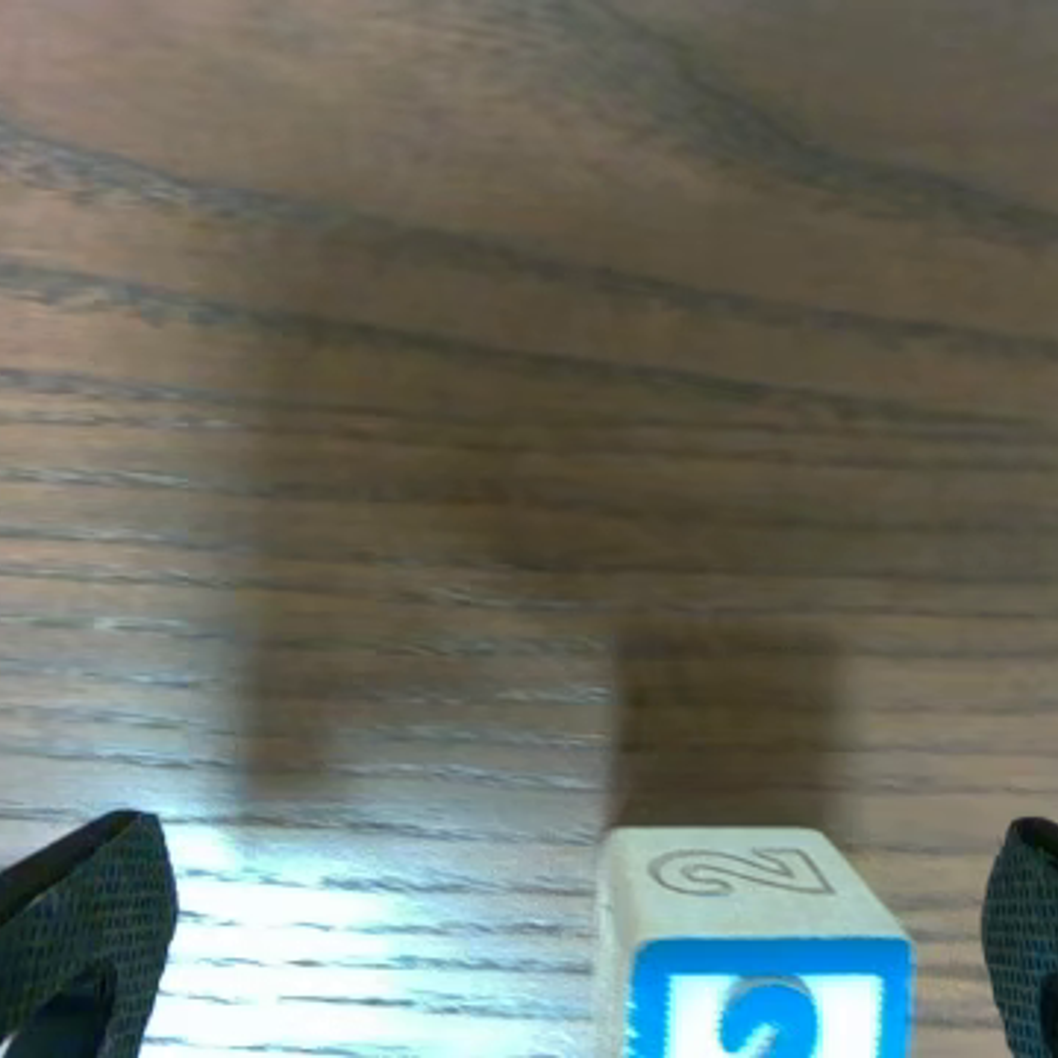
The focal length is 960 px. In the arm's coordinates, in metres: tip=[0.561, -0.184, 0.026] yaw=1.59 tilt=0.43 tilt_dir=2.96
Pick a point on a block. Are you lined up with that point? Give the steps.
Block: pixel (750, 938)
Where the gripper would land: (543, 775)
Error right in the picture ≈ 0.020 m
Error up in the picture ≈ -0.009 m
Picture right, in the arm's axes = (cos(yaw), sin(yaw)) = (cos(1.59), sin(1.59)) = (-0.019, 1.000)
Picture up, in the arm's axes = (-sin(yaw), cos(yaw)) = (-1.000, -0.019)
Move = error right × picture right + error up × picture up = 0.020 × (-0.019, 1.000) + (-0.009) × (-1.000, -0.019) = (0.009, 0.020) m
Goal = tip + move = (0.561, -0.184) + (0.009, 0.020) = (0.570, -0.164) m
Length of the move = √(0.009² + 0.020²) = 0.022 m
Lined up (within 0.02 m)? 0.022 ≥ 0.02, so no
